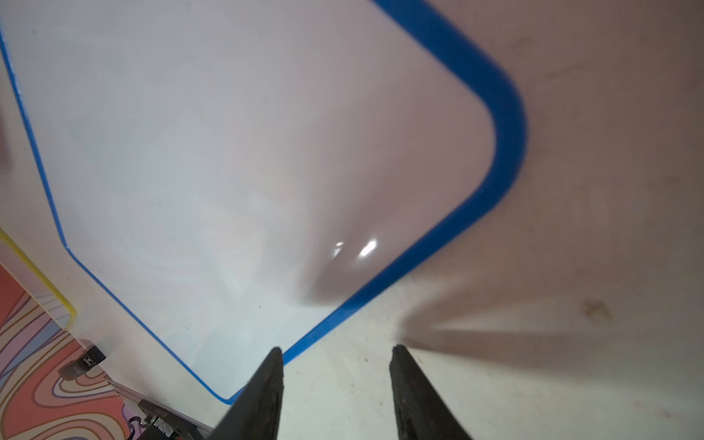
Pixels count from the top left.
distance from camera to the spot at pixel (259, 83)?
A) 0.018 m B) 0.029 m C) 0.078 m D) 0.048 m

C

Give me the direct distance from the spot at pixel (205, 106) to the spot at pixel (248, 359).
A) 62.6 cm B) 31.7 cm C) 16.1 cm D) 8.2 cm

C

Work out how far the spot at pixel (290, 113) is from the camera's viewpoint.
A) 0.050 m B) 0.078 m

B

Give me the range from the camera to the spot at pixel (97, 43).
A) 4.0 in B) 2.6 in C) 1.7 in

A

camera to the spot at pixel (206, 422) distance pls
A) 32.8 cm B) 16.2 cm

A

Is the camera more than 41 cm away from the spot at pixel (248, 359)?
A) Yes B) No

B

